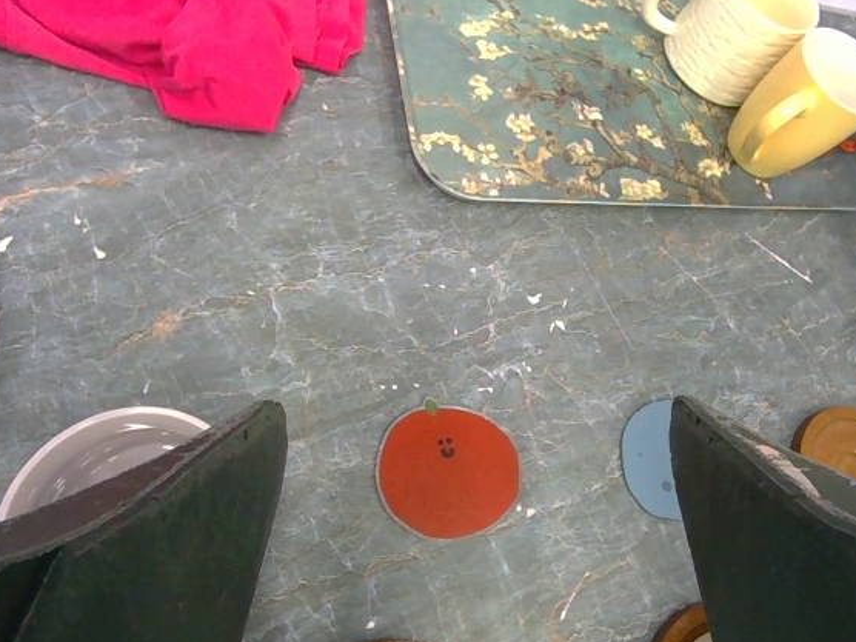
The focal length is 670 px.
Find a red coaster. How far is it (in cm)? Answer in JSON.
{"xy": [447, 459], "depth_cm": 39.4}
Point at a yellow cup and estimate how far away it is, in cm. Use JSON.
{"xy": [819, 97], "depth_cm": 47.3}
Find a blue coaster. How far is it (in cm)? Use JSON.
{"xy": [647, 451], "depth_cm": 43.7}
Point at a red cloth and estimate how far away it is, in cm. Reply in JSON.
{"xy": [197, 30], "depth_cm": 39.9}
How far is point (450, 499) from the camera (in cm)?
38.6
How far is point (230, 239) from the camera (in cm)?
40.5
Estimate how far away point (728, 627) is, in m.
0.114
